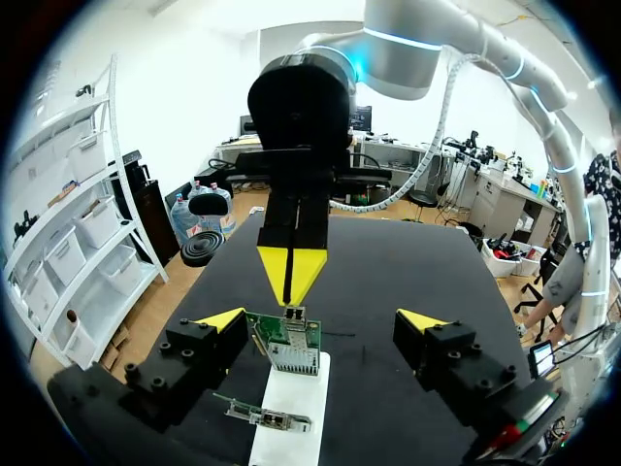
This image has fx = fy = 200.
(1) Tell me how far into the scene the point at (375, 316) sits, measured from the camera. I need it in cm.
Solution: Approximately 32 centimetres.
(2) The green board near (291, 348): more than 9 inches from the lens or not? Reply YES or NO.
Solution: NO.
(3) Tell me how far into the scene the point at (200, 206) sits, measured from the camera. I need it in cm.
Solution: Approximately 118 centimetres.
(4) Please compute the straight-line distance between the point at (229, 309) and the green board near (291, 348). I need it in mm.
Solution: Approximately 199 millimetres.
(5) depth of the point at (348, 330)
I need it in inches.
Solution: Approximately 12 inches.
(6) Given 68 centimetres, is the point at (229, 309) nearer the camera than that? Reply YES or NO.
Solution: YES.
